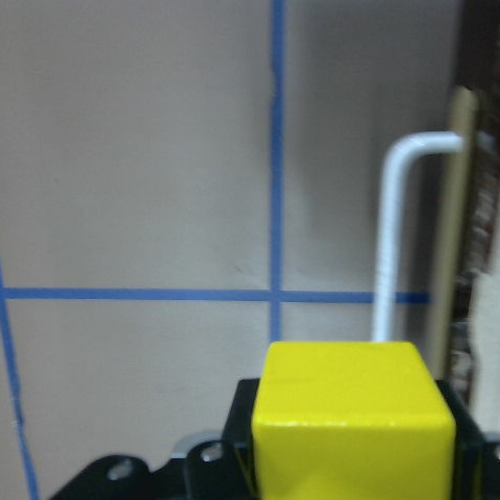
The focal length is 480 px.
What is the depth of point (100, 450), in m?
0.459
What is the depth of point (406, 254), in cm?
40.0
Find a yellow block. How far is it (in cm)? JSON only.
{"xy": [352, 421], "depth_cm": 11.7}
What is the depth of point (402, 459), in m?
0.118
